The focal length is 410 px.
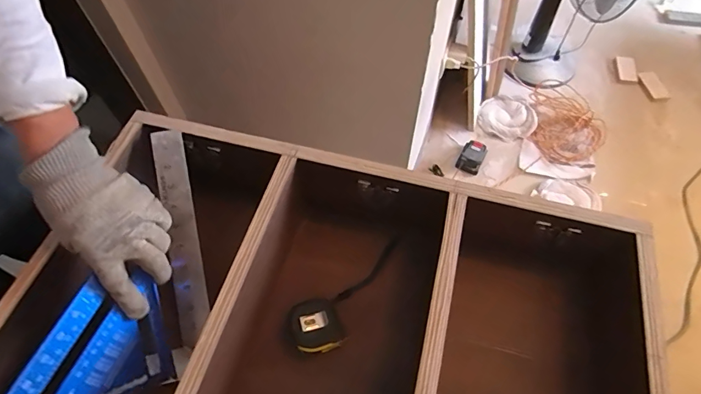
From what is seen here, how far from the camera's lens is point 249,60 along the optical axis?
956 millimetres

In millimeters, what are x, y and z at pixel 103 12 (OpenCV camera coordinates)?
(-459, -342, 783)

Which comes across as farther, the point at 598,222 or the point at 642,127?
the point at 642,127

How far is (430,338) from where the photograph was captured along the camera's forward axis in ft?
1.299

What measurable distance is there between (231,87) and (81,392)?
2.556ft

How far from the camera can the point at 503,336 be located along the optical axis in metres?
0.514

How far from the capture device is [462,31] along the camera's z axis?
4.383 ft

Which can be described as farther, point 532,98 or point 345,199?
point 532,98

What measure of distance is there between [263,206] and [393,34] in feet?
1.415

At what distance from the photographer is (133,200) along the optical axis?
419 millimetres

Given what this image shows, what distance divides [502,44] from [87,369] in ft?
4.531

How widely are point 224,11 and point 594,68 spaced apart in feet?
4.259

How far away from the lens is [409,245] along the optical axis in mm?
566

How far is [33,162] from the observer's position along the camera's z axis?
382 mm

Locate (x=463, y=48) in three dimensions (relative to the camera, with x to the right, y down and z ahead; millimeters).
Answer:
(329, -433, 1199)

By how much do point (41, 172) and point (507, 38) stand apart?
1.349 metres

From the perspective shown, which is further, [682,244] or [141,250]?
[682,244]

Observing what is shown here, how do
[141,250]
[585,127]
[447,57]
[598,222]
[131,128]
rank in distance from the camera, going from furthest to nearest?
[585,127] → [447,57] → [131,128] → [598,222] → [141,250]

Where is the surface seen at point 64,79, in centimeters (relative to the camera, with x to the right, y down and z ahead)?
(-27.2, -11.2, 39.9)

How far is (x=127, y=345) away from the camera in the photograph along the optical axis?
1.385 ft

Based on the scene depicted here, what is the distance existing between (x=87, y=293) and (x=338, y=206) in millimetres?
319

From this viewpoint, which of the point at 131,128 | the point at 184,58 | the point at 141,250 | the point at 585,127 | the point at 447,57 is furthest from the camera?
the point at 585,127

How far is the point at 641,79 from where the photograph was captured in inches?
57.85
